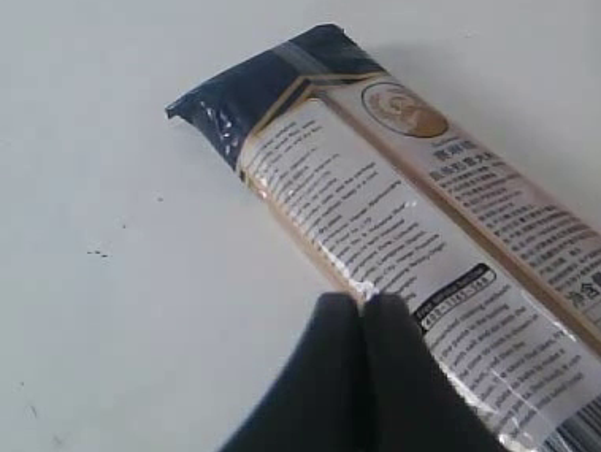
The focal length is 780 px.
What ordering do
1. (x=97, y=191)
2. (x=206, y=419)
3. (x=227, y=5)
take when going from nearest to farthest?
(x=206, y=419), (x=97, y=191), (x=227, y=5)

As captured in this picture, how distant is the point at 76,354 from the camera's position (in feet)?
0.97

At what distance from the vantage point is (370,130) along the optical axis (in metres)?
0.32

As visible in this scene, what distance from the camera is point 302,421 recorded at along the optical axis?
8.4 cm

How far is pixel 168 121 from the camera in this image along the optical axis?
385 millimetres

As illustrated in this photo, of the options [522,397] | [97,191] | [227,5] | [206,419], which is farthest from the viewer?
[227,5]

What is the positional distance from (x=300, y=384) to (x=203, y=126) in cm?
27.6

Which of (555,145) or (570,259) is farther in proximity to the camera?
(555,145)

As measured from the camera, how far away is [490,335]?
0.834 feet

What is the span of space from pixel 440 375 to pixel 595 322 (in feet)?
0.59

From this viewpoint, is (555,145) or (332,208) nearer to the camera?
(332,208)

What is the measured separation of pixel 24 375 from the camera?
11.56 inches

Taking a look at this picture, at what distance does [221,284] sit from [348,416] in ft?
0.74

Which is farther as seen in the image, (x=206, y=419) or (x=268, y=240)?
(x=268, y=240)

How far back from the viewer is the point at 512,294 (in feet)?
0.86

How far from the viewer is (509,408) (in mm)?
239

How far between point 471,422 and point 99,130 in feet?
1.08

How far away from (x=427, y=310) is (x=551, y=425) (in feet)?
0.17

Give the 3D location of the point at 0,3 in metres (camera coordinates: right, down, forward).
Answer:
(-0.182, -0.135, 0.479)

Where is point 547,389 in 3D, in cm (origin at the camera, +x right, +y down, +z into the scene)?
(7.5, 4.9, 24.1)

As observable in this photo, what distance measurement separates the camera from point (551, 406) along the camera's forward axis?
9.32 inches

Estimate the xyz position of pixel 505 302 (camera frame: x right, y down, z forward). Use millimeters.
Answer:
(68, 25, 261)

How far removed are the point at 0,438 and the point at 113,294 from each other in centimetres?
6.3
